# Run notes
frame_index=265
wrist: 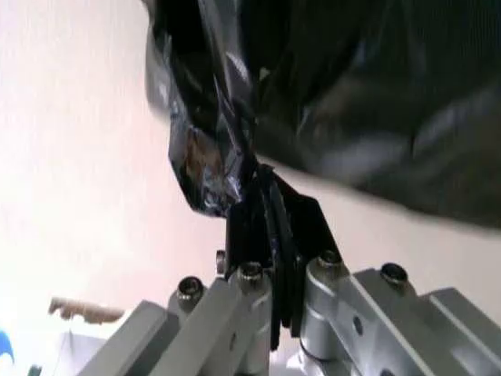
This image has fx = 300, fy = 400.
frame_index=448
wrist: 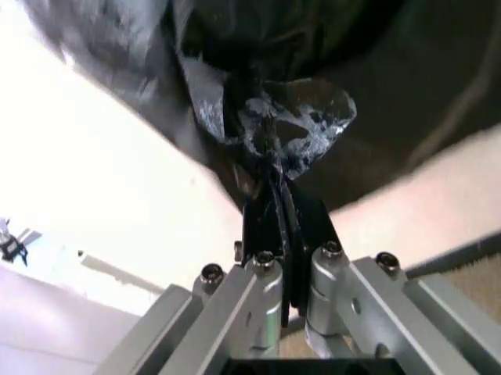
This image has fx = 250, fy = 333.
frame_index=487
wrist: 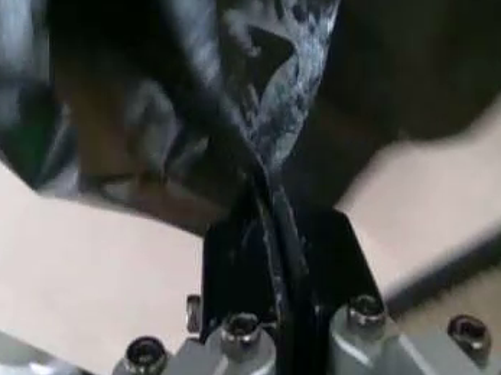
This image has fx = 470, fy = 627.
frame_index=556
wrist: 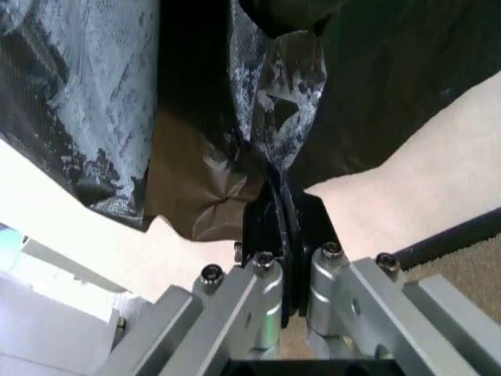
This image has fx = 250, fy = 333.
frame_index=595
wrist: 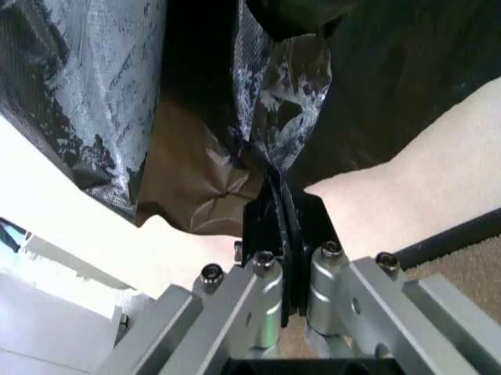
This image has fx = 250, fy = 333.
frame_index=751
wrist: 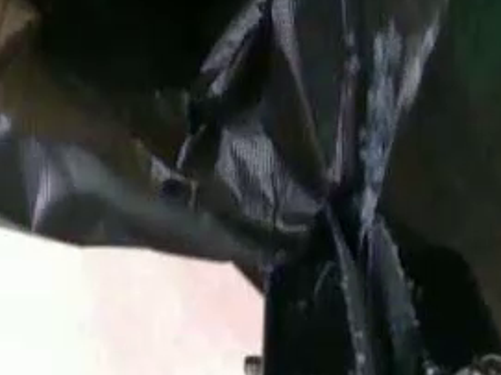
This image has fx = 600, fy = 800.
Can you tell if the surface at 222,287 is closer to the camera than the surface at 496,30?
no
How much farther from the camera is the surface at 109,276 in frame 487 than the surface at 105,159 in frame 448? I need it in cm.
19.3 cm
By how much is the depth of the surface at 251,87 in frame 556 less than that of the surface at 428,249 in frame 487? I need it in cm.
39.9 cm
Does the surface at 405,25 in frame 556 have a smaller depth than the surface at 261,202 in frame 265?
no
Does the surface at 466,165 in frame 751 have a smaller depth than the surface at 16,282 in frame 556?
yes
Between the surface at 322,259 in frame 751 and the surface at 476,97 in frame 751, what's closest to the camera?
the surface at 322,259 in frame 751
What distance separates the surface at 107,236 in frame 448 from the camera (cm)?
approximately 43.6 cm
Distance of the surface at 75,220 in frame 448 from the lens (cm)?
approximately 40.7 cm
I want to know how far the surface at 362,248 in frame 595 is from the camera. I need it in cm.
approximately 46.1 cm
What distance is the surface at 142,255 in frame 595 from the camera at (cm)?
approximately 49.2 cm
